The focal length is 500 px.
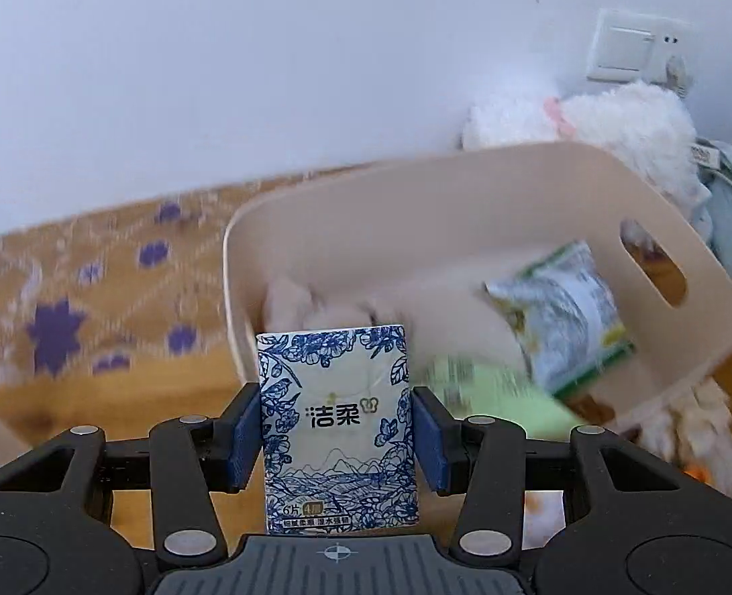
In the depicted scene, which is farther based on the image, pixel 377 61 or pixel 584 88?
pixel 584 88

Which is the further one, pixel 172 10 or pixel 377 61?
pixel 377 61

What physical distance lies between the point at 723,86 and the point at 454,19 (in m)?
0.460

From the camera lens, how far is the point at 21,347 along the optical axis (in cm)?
36.3

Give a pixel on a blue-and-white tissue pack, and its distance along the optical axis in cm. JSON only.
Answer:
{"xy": [338, 429], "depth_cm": 13.8}

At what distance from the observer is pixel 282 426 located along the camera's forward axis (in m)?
0.137

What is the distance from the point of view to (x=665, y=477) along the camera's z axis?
74 millimetres

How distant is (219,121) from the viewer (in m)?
0.434

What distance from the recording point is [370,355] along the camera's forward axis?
14.4 cm

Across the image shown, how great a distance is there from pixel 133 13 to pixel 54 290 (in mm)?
259

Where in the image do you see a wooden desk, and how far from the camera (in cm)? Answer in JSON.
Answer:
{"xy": [92, 396], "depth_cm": 33.9}

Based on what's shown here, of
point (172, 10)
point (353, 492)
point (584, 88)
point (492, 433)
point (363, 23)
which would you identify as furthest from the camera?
point (584, 88)

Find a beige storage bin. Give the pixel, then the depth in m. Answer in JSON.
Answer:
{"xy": [474, 201], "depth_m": 0.364}

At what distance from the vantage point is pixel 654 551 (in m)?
0.055

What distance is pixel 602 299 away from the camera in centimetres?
32.8

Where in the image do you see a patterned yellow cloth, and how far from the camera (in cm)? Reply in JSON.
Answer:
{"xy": [92, 282], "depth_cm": 41.0}

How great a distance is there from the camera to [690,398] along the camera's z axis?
296 mm

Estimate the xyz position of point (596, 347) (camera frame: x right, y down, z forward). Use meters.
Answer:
(0.160, 0.036, 0.323)

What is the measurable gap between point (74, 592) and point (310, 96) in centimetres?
45.3

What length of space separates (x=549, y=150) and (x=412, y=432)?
0.942 feet

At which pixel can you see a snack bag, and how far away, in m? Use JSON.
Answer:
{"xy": [568, 315], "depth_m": 0.325}

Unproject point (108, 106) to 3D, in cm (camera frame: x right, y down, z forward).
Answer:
(-23.1, -17.2, 38.7)
